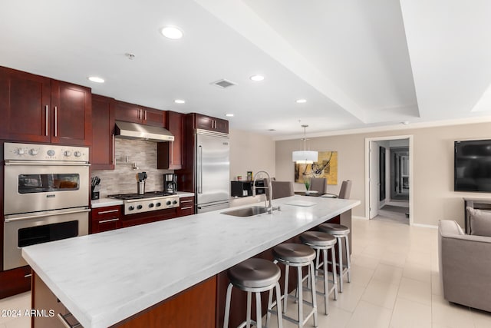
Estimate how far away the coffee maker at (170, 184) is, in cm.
448.6
